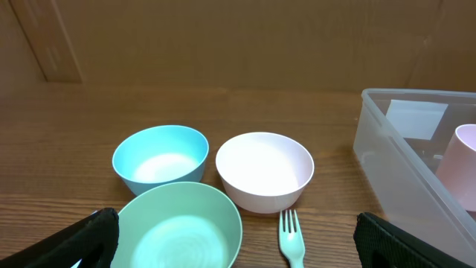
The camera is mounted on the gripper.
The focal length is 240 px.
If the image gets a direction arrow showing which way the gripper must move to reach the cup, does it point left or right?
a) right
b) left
a
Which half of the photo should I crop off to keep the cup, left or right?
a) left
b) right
a
